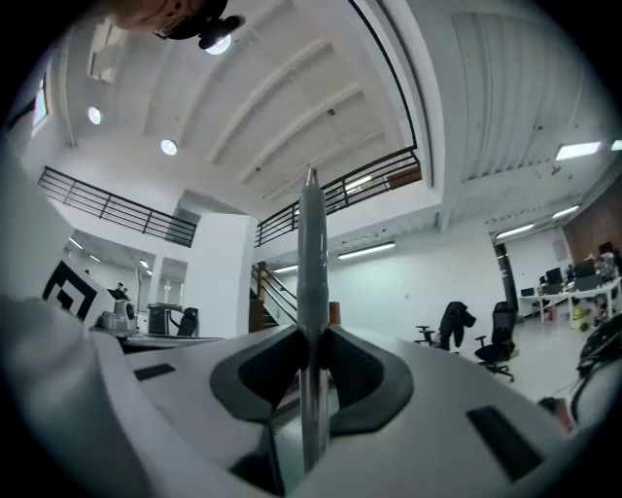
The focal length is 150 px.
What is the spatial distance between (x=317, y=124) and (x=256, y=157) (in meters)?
2.284

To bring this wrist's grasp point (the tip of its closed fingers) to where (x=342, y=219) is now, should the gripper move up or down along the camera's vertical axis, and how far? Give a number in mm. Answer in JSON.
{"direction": "up", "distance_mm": 621}

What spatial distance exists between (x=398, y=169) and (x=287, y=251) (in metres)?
2.579

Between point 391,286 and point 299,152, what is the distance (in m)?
4.668

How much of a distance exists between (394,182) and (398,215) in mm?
716

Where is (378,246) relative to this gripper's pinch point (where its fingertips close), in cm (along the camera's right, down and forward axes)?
(116.0, -18.5, 244.6)

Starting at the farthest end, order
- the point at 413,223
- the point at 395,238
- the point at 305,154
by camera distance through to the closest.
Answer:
1. the point at 305,154
2. the point at 395,238
3. the point at 413,223

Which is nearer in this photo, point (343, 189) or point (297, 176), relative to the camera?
point (343, 189)

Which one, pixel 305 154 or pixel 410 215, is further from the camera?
pixel 305 154

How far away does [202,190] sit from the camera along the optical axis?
397.8 centimetres

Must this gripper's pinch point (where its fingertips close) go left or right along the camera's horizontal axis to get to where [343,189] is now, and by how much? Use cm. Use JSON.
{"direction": "right", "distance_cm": 53.4}

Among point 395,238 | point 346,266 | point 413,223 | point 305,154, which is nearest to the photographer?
point 413,223

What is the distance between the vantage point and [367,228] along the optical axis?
2.151 m

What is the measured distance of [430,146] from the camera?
1.099 metres

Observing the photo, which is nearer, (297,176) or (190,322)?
(190,322)

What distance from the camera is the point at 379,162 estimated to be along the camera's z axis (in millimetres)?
2257

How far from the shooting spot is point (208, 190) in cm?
413.0

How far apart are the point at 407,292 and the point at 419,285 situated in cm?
26.1

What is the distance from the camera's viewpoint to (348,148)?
386.7 centimetres

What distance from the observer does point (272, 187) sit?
18.231 ft

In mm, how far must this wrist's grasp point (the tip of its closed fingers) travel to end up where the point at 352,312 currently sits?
3430

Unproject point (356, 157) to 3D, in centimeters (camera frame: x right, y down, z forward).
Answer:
(133.4, -316.1, 419.8)

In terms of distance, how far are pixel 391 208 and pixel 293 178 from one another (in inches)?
165.50

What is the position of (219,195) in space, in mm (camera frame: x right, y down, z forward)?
(-3364, -2024, 4406)

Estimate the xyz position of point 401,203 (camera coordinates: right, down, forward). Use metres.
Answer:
(1.214, -0.703, 1.829)

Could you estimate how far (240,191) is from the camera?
5068mm

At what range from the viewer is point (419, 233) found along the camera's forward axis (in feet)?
8.506
